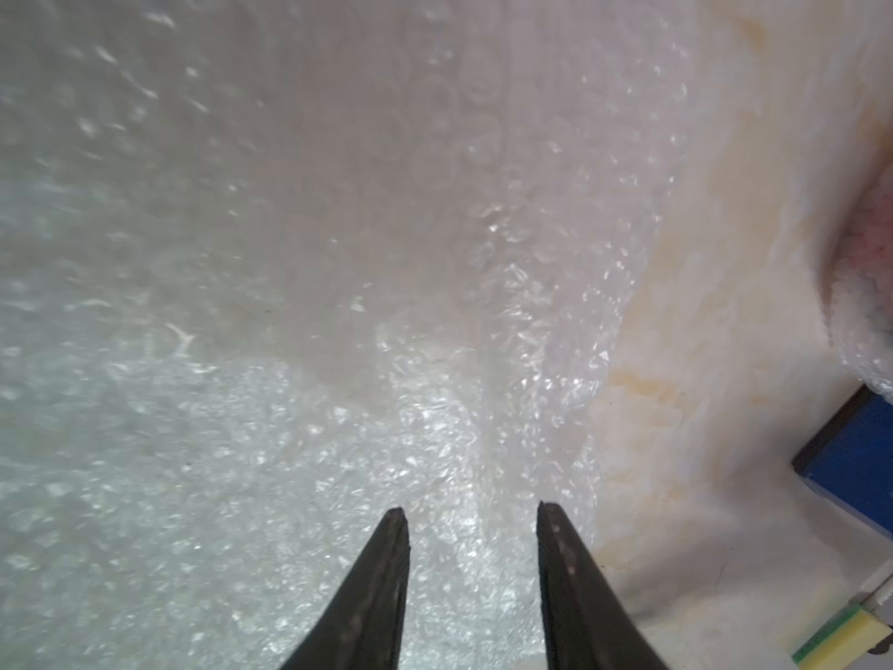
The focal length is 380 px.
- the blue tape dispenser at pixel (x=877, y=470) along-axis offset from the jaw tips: 10.7 centimeters
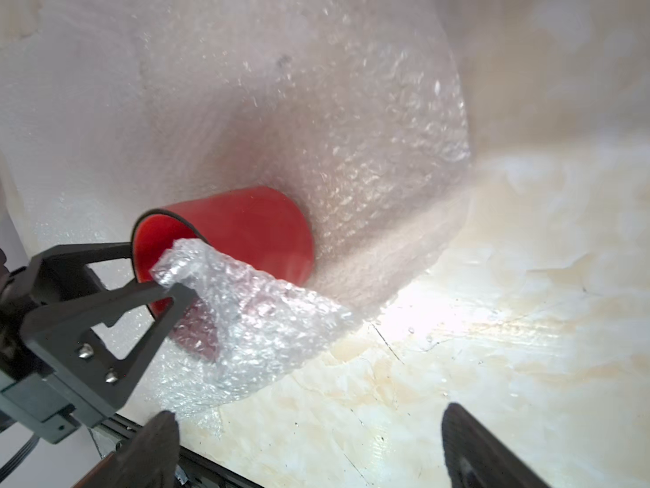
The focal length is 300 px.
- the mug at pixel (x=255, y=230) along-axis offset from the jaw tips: 10.2 centimeters
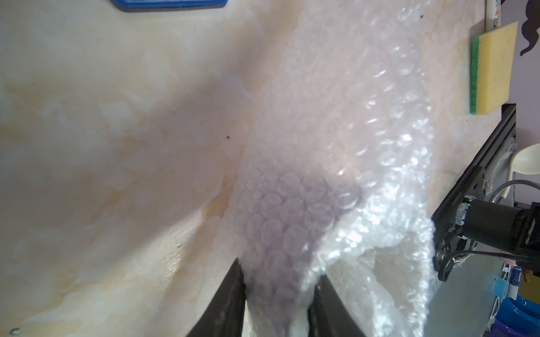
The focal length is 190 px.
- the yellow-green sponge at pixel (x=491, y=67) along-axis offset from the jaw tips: 25.4 centimeters
